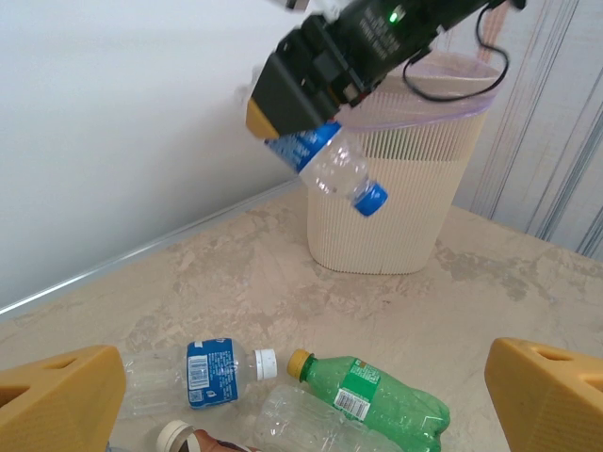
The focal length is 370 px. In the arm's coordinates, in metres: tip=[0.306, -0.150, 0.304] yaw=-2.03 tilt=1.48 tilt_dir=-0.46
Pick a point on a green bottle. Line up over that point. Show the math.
Green bottle: pixel (372, 395)
Going straight down, the gripper lands: below the picture
Gap right in the picture ≈ 0.077 m
Gap up in the picture ≈ 0.145 m
Picture right, in the arm's axes = (cos(yaw), sin(yaw)) = (cos(-2.03), sin(-2.03)) = (-0.443, -0.896)
Picture up, in the arm's axes = (-sin(yaw), cos(yaw)) = (0.896, -0.443)
Move = gap right × picture right + gap up × picture up = 0.077 × (-0.443, -0.896) + 0.145 × (0.896, -0.443) = (0.096, -0.133) m
New position = tip + move = (0.306, -0.150) + (0.096, -0.133) = (0.402, -0.283) m
Length of the move = √(0.096² + (-0.133)²) = 0.164 m
Lined up to begin with (within 0.02 m)? 0.164 ≥ 0.02, so no
